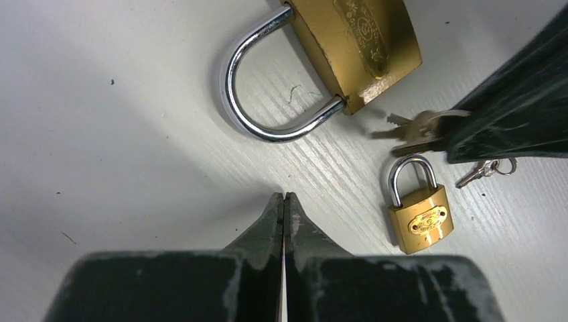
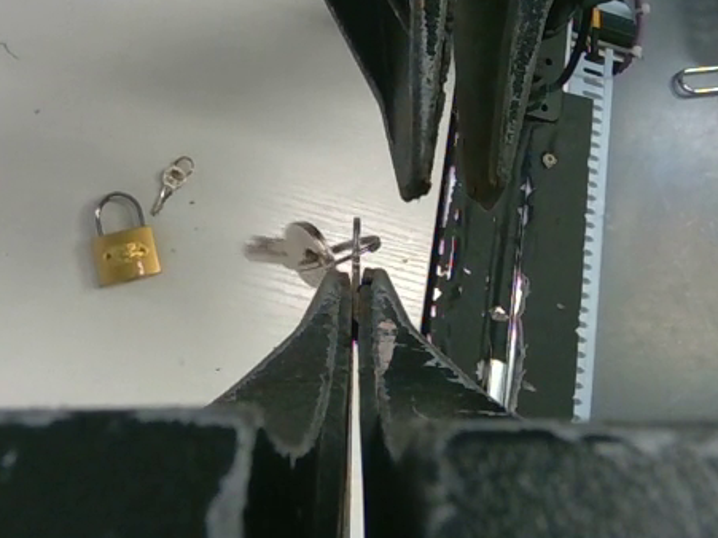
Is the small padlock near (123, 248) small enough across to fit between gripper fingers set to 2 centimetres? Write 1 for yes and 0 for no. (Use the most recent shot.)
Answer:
0
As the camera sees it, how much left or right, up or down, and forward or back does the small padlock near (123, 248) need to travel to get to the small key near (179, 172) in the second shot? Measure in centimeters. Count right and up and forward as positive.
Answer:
+2.7, +4.8, +3.0
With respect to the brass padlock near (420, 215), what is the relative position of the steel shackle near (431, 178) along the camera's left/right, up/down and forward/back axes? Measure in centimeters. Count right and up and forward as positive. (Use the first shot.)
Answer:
+0.8, +2.1, +0.5
